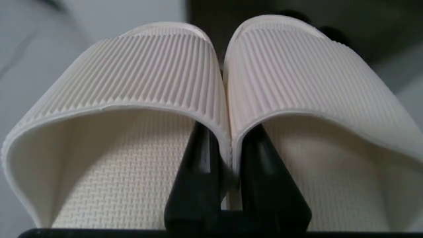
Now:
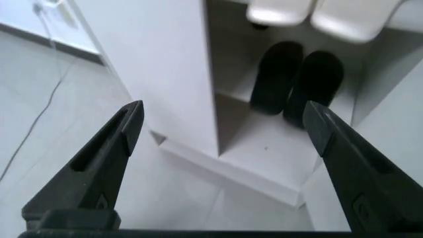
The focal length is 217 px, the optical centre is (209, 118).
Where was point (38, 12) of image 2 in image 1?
out of view
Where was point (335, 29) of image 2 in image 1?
out of view
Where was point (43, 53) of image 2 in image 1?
out of view
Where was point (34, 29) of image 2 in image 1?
out of view
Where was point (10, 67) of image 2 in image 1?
out of view
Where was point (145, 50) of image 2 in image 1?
out of view
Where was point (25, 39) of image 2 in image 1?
out of view
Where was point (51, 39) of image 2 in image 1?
out of view
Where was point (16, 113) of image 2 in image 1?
out of view
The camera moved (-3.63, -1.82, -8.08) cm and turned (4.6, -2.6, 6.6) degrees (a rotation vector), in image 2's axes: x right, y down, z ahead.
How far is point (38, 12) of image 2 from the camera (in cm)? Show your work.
Same point in image 1: out of view, so can't triangulate
Estimated depth ~ 111.8 cm
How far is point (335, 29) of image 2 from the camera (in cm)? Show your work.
Same point in image 1: out of view, so can't triangulate
Estimated depth ~ 23.8 cm
